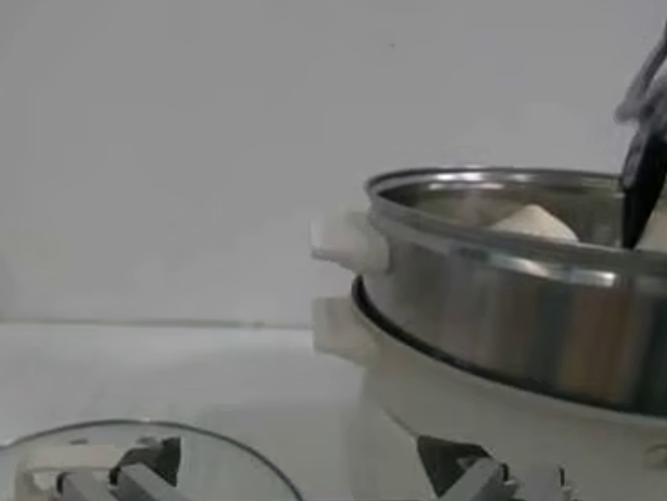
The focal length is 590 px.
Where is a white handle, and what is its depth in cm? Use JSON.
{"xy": [347, 244], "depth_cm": 35.1}
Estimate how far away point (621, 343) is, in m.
0.257
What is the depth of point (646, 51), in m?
0.620
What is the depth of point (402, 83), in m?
0.633
